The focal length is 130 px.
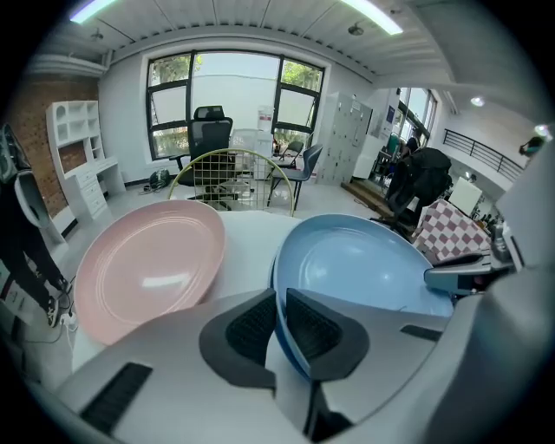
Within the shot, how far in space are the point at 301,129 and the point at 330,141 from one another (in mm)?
812

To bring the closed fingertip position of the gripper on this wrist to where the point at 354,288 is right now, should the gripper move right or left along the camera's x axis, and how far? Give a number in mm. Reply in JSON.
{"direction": "right", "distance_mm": 85}

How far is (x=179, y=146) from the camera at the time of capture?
80.70 inches

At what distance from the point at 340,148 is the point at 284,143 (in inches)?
46.86

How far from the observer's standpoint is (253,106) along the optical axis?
6.511 ft

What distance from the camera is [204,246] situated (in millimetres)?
178

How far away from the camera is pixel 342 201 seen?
2079 mm

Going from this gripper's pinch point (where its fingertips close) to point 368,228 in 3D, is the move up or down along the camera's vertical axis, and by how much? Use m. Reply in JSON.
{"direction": "up", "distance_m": 0.047}

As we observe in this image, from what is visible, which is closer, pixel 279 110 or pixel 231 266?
pixel 231 266

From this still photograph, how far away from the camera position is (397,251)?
15.2 cm

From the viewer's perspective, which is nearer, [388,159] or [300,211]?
[300,211]

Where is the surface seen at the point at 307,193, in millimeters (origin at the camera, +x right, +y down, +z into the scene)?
(458, -505, 2115)

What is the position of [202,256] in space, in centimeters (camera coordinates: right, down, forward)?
(-10.9, 4.5, 16.6)

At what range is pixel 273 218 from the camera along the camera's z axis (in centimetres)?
27.0

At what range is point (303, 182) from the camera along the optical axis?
8.278 feet

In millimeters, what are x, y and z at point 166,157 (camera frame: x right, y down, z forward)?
(-2371, -1399, 2053)

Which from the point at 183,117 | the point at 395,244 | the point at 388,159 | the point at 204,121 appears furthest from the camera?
the point at 388,159

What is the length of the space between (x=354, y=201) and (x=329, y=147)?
1.113 m

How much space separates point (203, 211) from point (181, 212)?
0.169 feet

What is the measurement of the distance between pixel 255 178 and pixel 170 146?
6.428ft

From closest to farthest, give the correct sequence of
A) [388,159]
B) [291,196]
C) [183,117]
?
[291,196]
[183,117]
[388,159]

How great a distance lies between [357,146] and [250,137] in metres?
2.148

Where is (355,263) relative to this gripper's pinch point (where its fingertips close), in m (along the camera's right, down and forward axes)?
(0.092, -0.002, 0.045)

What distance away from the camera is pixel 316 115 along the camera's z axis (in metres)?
2.312

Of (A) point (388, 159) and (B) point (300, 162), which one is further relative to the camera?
(A) point (388, 159)

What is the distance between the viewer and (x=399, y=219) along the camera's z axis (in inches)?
46.43

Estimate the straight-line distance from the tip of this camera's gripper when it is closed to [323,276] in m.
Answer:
0.055
